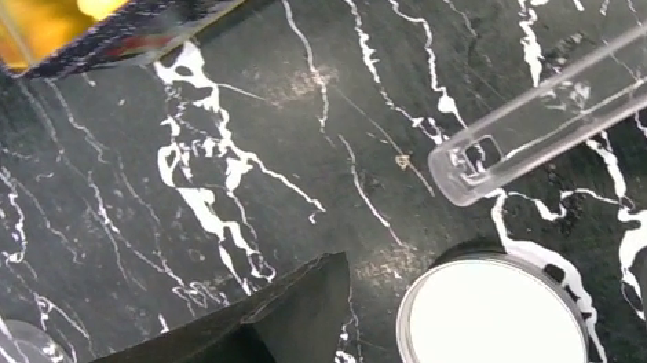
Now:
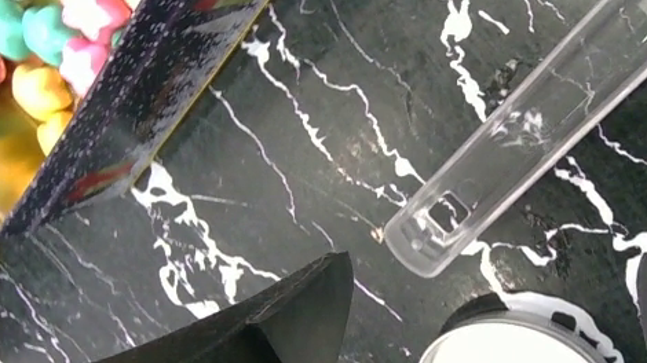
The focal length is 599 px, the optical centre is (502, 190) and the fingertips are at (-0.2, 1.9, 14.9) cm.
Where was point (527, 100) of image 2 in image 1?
[582, 73]
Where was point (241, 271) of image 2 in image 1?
[250, 167]
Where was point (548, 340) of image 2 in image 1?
[538, 288]
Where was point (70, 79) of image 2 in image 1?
out of view
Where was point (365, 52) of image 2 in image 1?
out of view
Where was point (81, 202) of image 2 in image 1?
[95, 65]
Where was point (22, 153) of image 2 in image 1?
out of view
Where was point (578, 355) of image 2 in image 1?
[561, 306]
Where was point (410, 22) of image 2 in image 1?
out of view
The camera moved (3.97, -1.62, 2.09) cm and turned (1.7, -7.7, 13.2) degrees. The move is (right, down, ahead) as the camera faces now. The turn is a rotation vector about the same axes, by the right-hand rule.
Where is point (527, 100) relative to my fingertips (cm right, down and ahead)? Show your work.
Match in image 1: (582, 73)
Lens distortion: small
Without the rotation = (582, 73) rotated by (-1.7, 7.7, -13.2) degrees = (637, 64)
Disparity in x = 637 − 527 = 110 px
Pixels from centre = 637 − 502 = 135 px
Depth = (focal length × move right − pixels from centre × move ahead) / disparity = (599 × 3.97 − 135 × 2.09) / 110 = (2378.03 − 282.15) / 110 = 2095.88 / 110 = 19.1 cm
Right of the camera = (x − centre x) × depth / focal length = (527 − 502) × 19.1 / 599 = 0.8 cm
Down from the camera = (y − centre y) × depth / focal length = (100 − 190) × 19.1 / 599 = -2.9 cm
From the fingertips = (right, down, depth) − fingertips = (0.8, -2.9, 19.1) − (-0.2, 1.9, 14.9) = (1.0, -4.8, 4.2) cm
Would closing now pinch that exact spot? no
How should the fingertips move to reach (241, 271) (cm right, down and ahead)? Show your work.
Match in image 1: (250, 167)
Lens distortion: small
Without the rotation = (250, 167) rotated by (-1.7, 7.7, -13.2) degrees = (343, 232)
Disparity in x = 343 − 241 = 102 px
Pixels from centre = 343 − 502 = -159 px
Depth = (focal length × move right − pixels from centre × move ahead) / disparity = (599 × 3.97 − (-159) × 2.09) / 102 = (2378.03 − (-332.31)) / 102 = 2710.34 / 102 = 26.6 cm
Right of the camera = (x − centre x) × depth / focal length = (241 − 502) × 26.6 / 599 = -11.6 cm
Down from the camera = (y − centre y) × depth / focal length = (271 − 190) × 26.6 / 599 = 3.6 cm
From the fingertips = (right, down, depth) − fingertips = (-11.6, 3.6, 26.6) − (-0.2, 1.9, 14.9) = (-11.4, 1.7, 11.7) cm
Would closing now pinch that exact spot? no
